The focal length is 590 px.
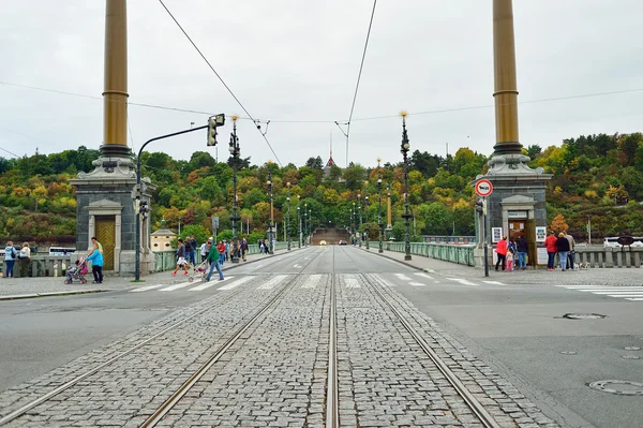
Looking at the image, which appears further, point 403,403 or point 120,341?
point 120,341

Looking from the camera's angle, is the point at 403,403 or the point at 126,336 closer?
the point at 403,403

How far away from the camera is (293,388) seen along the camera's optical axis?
634 centimetres

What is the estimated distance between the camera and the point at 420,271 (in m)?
27.8

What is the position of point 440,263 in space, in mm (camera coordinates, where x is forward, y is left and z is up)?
(33312, -6713, -2770)

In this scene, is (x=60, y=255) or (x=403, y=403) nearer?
(x=403, y=403)

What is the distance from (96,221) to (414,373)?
2127cm

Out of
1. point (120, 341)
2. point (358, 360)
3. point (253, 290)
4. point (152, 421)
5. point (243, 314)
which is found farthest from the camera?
point (253, 290)

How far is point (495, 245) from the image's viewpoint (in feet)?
84.7

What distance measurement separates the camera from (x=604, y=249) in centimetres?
2736

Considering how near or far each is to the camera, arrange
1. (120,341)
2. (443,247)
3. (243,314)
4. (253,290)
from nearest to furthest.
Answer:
(120,341)
(243,314)
(253,290)
(443,247)

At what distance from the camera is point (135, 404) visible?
18.9ft

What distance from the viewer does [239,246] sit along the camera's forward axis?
45312 mm

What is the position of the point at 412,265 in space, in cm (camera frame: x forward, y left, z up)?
(3206, -490, -278)

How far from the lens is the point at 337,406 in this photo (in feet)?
18.5

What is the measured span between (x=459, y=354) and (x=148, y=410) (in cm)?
439

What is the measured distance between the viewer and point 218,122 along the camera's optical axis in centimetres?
2322

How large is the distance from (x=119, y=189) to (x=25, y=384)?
1960 centimetres

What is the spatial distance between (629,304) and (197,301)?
1042 cm

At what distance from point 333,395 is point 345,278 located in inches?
711

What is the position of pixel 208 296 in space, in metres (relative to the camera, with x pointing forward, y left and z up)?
(17.06, 3.25, -2.37)

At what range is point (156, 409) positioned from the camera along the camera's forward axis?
560 cm

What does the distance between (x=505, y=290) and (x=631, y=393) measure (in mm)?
11598
